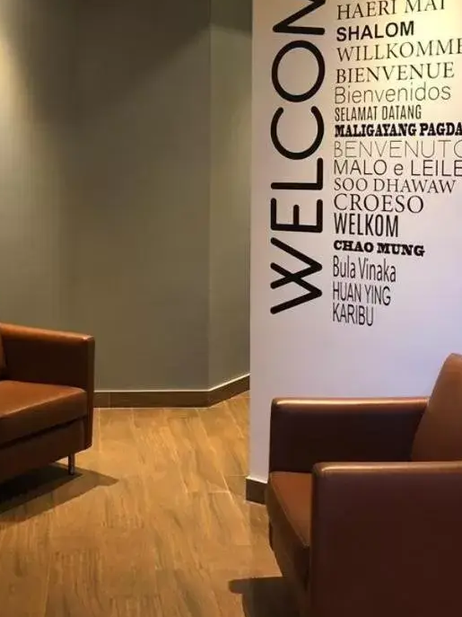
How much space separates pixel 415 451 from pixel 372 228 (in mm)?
952

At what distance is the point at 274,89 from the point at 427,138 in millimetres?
733

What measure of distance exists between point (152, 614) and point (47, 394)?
1.34 m

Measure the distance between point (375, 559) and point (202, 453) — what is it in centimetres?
224

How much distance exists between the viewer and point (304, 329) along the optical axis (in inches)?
157

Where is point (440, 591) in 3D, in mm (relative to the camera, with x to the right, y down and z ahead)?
(595, 798, 2743)

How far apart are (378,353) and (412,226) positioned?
1.80 ft

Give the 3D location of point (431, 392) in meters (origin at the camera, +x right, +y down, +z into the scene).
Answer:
(0.75, 0.31, 3.51)

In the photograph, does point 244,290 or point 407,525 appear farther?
point 244,290

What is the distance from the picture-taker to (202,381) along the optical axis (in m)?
5.71

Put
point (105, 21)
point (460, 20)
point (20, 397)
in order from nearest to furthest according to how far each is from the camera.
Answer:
point (460, 20) → point (20, 397) → point (105, 21)

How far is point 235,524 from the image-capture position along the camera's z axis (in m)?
3.97

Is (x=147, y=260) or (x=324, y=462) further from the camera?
(x=147, y=260)

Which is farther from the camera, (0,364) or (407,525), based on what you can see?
(0,364)

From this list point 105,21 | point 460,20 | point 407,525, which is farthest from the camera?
point 105,21

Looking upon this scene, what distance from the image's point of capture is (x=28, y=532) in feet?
12.6

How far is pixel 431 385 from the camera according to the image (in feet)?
12.2

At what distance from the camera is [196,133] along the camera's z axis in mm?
5508

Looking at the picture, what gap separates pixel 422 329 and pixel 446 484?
1.09m

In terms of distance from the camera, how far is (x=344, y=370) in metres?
3.92

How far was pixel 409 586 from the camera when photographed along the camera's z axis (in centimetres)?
273

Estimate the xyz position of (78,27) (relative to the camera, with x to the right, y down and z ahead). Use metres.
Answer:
(-0.92, -1.70, 5.32)

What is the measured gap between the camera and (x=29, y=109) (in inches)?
199
